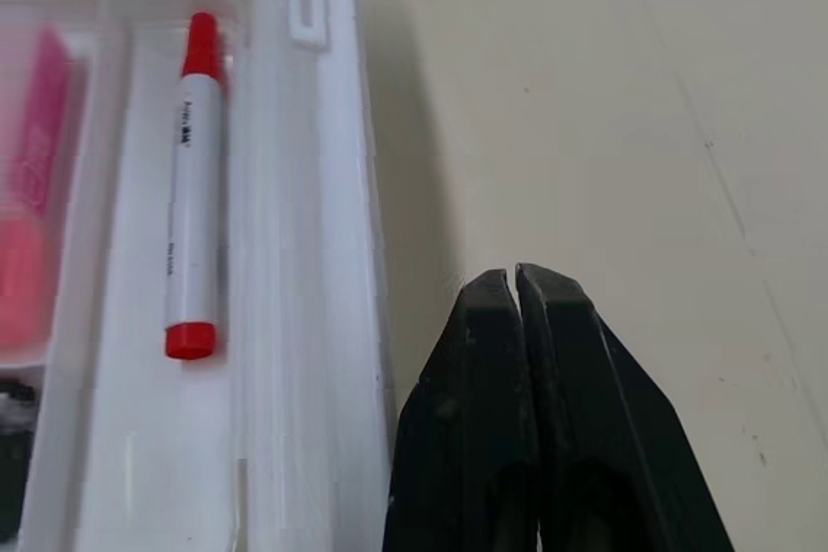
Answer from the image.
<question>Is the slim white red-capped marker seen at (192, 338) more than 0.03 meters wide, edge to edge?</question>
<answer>no</answer>
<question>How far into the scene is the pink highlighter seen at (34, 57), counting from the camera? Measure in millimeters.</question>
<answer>Somewhere near 183 millimeters.</answer>
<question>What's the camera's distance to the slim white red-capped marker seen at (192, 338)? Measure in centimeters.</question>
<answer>The depth is 15.5 centimeters.</answer>
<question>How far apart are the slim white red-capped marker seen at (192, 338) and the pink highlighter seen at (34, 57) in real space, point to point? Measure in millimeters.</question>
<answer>110 millimeters</answer>
